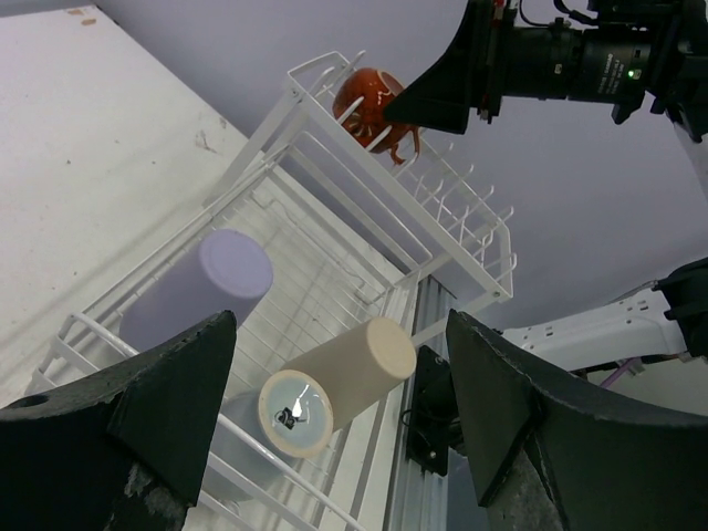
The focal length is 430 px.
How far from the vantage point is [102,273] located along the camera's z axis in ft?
1.394

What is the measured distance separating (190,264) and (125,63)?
488 mm

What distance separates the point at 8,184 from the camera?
0.411 meters

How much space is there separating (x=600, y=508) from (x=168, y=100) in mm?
720

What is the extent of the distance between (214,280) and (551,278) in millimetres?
702

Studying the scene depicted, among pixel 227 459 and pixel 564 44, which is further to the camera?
pixel 564 44

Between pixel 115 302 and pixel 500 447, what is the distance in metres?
0.416

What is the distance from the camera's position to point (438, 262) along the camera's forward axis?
2.125 ft

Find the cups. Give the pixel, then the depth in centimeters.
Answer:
(354, 371), 37.1 centimeters

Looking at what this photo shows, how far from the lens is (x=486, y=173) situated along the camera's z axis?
729 millimetres

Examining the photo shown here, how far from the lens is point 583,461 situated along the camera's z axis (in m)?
0.067

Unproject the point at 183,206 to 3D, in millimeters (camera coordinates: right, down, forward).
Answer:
(-226, -80, 546)

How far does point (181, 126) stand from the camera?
2.051ft

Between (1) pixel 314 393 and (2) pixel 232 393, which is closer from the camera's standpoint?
(1) pixel 314 393

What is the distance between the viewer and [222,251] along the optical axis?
31.3cm

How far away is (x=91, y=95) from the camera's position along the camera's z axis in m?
0.542

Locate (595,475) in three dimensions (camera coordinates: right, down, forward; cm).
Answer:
(3.5, 3.1, 6.4)

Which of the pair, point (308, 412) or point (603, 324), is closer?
point (308, 412)
